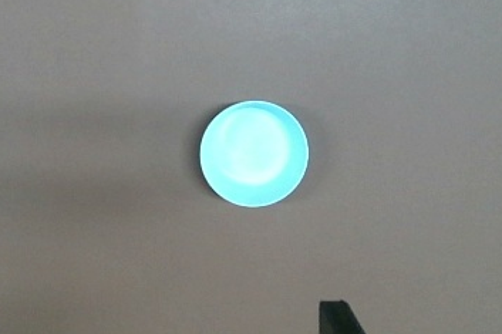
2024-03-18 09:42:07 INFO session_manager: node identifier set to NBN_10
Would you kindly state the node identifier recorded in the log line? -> The node identifier recorded is NBN_10.
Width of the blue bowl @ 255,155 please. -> 0.126 meters
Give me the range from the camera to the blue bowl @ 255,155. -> 0.643 meters
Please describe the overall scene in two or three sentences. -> A round, light blue bowl-like object rests on a plain greyish-brown surface, viewed from above. A small dark object, possibly part of the gripper, protrudes into view at the bottom edge. The rest of the surface is empty, apart from soft shadows and variations in lighting.
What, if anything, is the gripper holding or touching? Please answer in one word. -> Nothing
